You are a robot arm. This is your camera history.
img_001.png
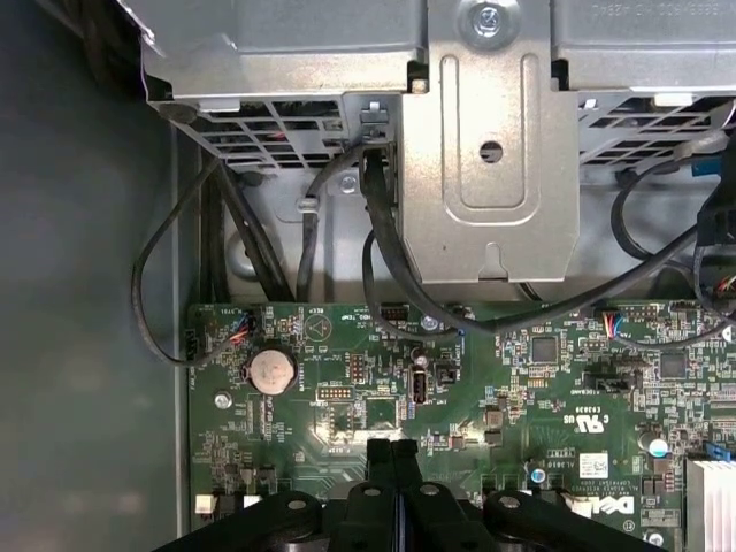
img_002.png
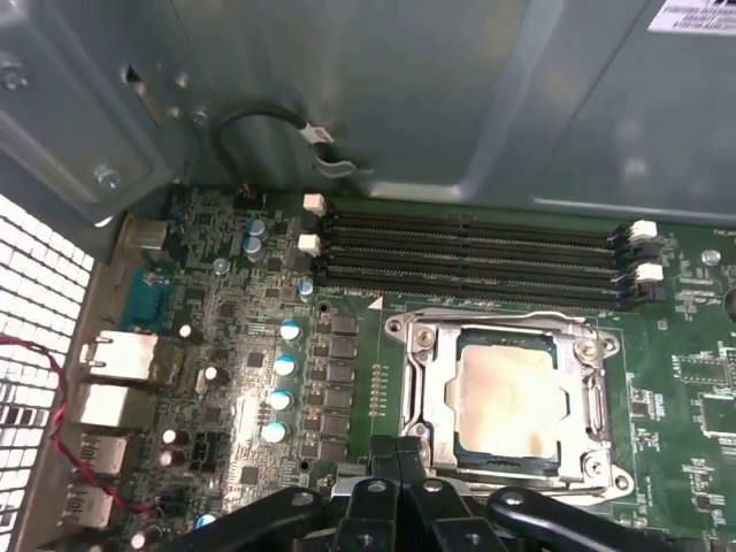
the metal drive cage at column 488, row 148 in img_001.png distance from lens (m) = 0.125
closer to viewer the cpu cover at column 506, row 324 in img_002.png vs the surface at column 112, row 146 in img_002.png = surface at column 112, row 146 in img_002.png
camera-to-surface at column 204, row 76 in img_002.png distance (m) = 0.158
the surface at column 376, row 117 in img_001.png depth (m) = 0.142
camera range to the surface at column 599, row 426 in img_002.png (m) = 0.182
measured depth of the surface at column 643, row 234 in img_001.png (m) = 0.218
